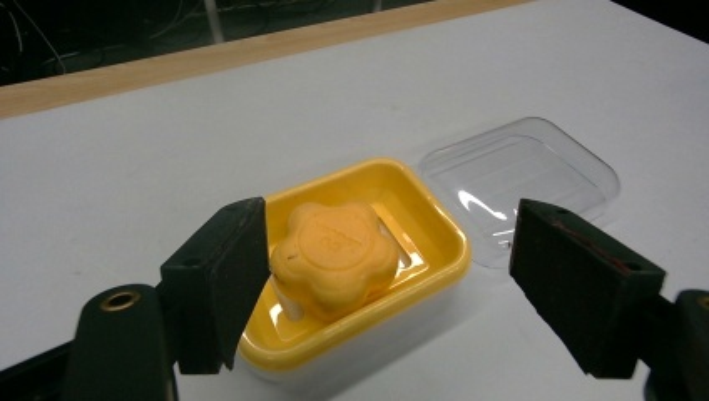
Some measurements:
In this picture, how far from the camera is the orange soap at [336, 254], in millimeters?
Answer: approximately 176 mm
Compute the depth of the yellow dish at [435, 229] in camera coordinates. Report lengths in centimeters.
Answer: approximately 21.2 cm
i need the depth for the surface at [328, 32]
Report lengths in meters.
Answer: approximately 0.437 m
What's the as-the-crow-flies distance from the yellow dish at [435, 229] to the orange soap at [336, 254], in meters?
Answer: approximately 0.067 m
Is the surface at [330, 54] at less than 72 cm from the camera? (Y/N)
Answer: Y
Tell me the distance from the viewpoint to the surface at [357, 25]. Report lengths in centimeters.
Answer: approximately 44.8 cm
